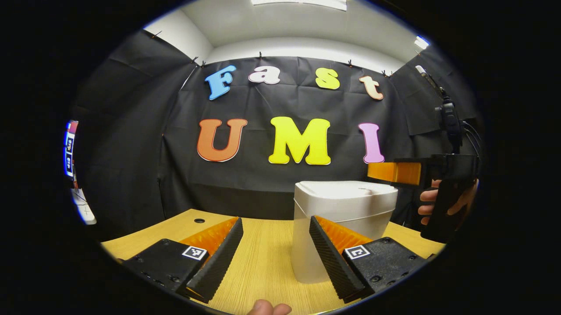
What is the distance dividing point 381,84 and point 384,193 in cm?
120.8

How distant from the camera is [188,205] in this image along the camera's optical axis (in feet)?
2.230

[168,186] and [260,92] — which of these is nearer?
[168,186]

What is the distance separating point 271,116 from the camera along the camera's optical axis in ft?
2.684

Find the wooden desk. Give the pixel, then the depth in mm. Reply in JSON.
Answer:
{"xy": [262, 263], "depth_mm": 306}

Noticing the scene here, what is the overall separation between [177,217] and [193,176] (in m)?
0.286

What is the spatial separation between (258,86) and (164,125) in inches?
27.34

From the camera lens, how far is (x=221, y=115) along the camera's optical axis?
2.628 feet

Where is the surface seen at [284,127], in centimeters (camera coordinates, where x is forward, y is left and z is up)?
(81.4, -3.6, 22.7)

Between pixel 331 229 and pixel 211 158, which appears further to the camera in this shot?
pixel 211 158

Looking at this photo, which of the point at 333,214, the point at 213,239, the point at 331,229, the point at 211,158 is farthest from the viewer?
the point at 211,158

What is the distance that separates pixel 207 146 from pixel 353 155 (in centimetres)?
89.8

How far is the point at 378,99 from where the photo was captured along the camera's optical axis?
78.8 cm

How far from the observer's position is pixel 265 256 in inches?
13.53

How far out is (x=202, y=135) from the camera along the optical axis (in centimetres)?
76.0

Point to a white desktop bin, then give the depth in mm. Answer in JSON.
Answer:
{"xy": [342, 219], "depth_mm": 191}

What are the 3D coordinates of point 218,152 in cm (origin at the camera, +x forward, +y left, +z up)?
(75.4, 34.7, 5.3)

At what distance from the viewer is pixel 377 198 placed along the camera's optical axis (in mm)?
189

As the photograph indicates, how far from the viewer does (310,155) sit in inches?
31.64
